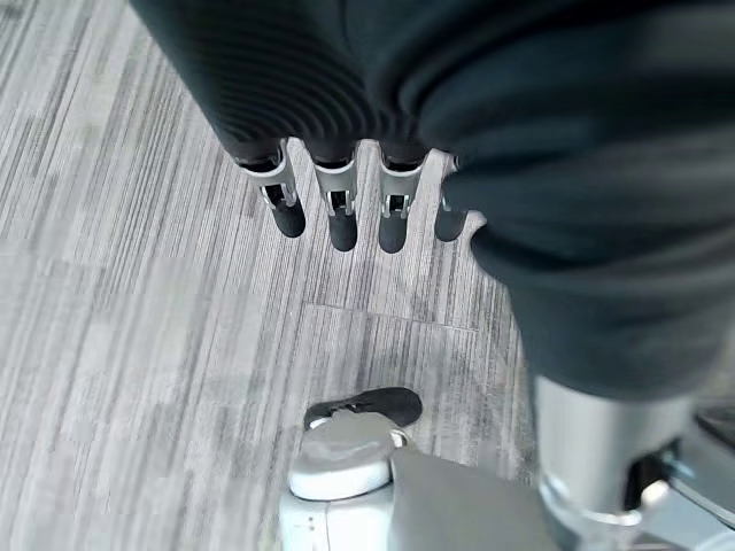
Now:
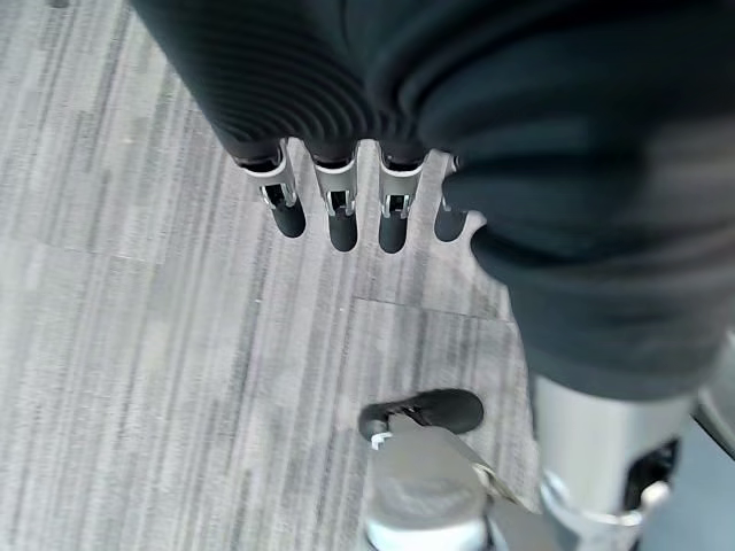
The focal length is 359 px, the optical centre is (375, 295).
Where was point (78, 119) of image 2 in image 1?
[27, 124]
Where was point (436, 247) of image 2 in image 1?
[382, 257]
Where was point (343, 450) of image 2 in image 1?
[288, 447]
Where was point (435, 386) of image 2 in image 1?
[379, 384]
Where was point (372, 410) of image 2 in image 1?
[318, 408]
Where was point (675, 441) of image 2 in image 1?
on the gripper
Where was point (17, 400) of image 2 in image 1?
out of view
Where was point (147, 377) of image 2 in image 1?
[87, 380]
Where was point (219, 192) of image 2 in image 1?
[171, 199]
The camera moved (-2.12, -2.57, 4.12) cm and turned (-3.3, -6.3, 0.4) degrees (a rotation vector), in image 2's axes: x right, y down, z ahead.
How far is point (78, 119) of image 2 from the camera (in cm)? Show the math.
Same point in image 1: (27, 124)
Lens distortion: small
With the camera's turn undone = (27, 124) rotated by (3.3, 6.3, -0.4) degrees = (87, 118)
Parallax in x = 87 - 78 = 9 px, too small to triangulate
Estimated depth ≈ 58.5 cm
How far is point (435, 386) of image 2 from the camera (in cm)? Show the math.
Same point in image 1: (379, 384)
Lens distortion: small
With the camera's turn undone = (379, 384) rotated by (3.3, 6.3, -0.4) degrees = (419, 363)
Parallax in y = 363 - 386 = -23 px
Pixels from centre = 363 - 295 = 68 px
Depth = (focal length × move down - pixels from centre × move ahead) / parallax = (359 × (-2.57) - 68 × 4.12) / (-23) = (-922.63 - 280.16) / (-23) = -1202.79 / (-23) = 52.3 cm
